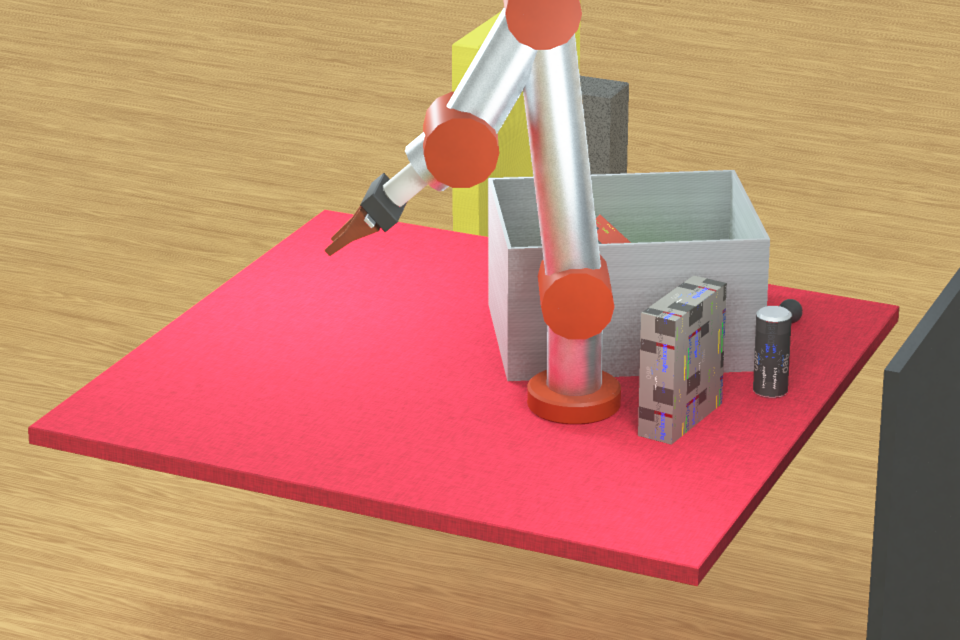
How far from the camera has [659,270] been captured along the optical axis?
4.12 meters

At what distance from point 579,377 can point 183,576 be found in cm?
128.2

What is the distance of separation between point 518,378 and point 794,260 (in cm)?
237.2

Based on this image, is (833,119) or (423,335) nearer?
(423,335)

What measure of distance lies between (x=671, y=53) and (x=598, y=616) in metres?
3.26

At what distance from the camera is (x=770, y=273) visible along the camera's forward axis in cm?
635.5

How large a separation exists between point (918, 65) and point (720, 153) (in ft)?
3.14

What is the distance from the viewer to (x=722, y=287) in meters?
4.00

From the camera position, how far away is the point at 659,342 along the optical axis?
3915 mm

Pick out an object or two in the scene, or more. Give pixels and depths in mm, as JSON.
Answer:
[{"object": "box", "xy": [681, 359], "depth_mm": 3933}]

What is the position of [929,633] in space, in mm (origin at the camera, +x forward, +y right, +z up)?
(3821, 633, -442)

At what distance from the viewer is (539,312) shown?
4127mm

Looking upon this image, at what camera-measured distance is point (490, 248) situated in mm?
4365

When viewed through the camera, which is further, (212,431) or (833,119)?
(833,119)

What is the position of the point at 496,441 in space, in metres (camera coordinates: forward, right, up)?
(3.978, 0.024, -0.178)

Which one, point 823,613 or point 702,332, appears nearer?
point 702,332

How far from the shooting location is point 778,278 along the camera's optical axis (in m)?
6.33

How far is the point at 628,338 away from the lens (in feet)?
13.65
